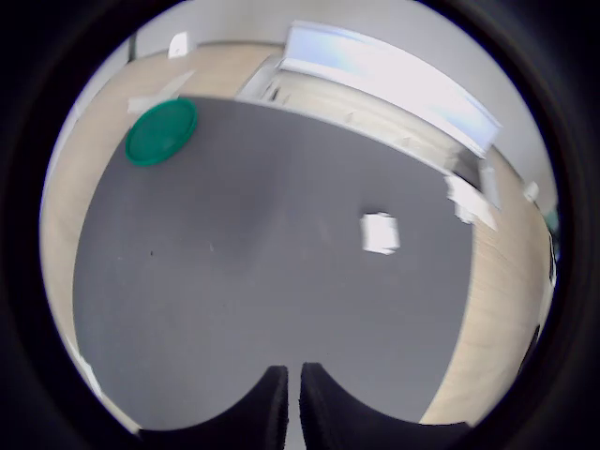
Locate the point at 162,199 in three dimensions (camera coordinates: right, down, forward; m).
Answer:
(-0.113, -0.027, 0.183)

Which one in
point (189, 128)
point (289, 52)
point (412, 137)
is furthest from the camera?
point (412, 137)

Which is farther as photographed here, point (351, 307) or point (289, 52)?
point (289, 52)

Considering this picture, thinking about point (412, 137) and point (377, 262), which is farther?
point (412, 137)

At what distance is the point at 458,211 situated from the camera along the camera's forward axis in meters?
0.22

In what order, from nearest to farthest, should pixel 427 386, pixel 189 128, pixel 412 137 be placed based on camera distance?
pixel 427 386 < pixel 189 128 < pixel 412 137

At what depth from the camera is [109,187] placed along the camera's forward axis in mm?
178

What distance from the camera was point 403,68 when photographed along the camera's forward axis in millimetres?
222

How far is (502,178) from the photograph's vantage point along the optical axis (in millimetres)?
263

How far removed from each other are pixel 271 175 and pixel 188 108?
121 mm

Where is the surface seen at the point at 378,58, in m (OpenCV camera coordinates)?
(0.089, -0.205, 0.222)

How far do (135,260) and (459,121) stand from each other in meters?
0.40

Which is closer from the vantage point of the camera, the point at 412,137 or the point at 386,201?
the point at 386,201

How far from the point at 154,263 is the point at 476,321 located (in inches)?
11.80

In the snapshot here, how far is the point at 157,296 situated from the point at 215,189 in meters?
0.10

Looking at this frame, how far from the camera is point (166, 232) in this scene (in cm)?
17.6

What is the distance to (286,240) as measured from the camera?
0.614 ft

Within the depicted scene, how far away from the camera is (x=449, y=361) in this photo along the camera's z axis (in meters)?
0.17

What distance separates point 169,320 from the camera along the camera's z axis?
0.16 meters

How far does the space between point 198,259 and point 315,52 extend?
0.26m

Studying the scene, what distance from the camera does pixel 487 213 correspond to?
230 millimetres

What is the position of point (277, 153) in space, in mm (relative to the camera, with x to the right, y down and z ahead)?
(-20, -64, 209)

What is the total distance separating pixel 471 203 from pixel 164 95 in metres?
0.38
